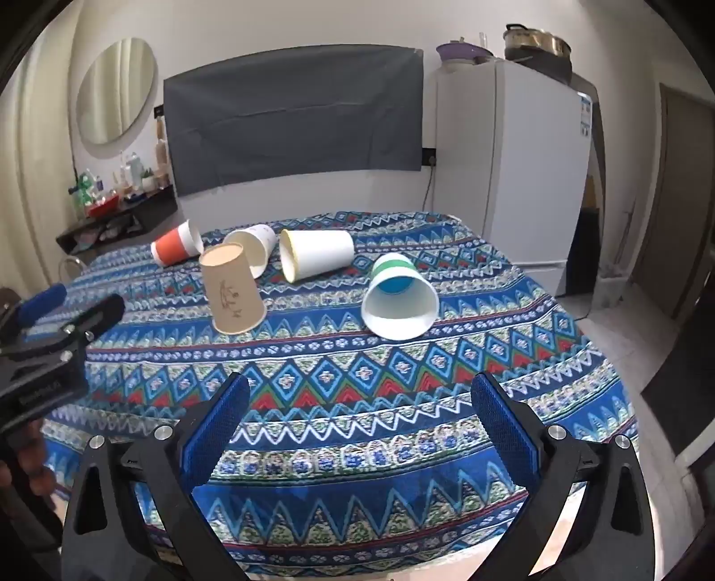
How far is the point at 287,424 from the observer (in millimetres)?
203

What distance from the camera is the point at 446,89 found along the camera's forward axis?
2.857 feet

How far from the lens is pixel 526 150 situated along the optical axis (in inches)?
25.83

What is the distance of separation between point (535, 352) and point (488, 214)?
27.22 inches

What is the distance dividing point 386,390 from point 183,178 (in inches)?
51.65

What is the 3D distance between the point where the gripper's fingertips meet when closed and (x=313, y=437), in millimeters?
102

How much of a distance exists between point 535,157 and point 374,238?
67.4cm

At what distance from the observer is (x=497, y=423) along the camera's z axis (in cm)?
8.2

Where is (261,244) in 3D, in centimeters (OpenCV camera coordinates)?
(-13.3, -7.4, 36.7)

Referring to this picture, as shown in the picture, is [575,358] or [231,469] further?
[575,358]

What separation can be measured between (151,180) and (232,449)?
1.335m

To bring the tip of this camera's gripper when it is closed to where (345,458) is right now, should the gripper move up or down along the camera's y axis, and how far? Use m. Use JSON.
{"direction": "down", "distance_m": 0.078}

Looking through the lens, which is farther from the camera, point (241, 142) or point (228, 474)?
point (241, 142)

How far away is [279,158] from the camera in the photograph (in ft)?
3.449

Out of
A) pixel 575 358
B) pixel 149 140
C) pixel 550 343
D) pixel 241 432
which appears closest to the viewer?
pixel 241 432

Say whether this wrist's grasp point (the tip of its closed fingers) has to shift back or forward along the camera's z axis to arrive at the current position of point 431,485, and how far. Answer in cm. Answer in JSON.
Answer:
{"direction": "forward", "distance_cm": 1.9}

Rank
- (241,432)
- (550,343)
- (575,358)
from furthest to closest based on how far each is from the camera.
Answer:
1. (550,343)
2. (575,358)
3. (241,432)

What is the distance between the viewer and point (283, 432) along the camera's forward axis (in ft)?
0.641

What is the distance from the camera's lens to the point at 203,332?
29.3 centimetres

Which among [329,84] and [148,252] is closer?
[148,252]

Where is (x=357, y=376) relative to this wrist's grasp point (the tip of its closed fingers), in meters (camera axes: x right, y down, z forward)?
(0.000, 0.035, 0.116)

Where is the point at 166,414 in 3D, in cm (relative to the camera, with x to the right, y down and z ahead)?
(-17.7, 11.0, 19.4)

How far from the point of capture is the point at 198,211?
1124 mm

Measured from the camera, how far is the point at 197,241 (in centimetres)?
45.6

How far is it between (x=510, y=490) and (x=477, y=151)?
96.7cm

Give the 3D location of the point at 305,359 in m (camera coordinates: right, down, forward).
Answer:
(-0.049, 0.061, 0.261)

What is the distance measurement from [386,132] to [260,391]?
46.11 inches
